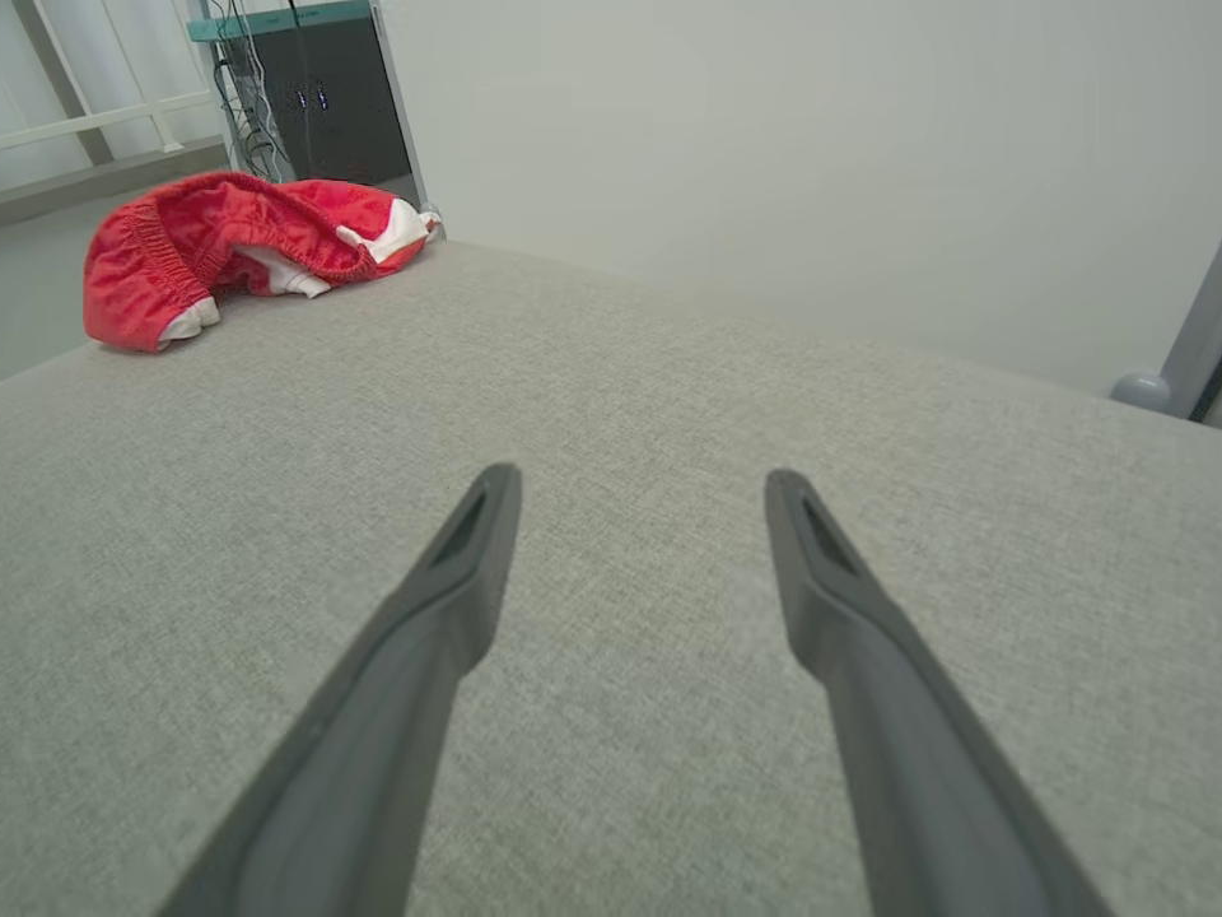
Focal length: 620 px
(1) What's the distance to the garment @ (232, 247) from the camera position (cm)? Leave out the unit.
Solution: 38.2
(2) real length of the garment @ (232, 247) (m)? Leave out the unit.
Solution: 0.211
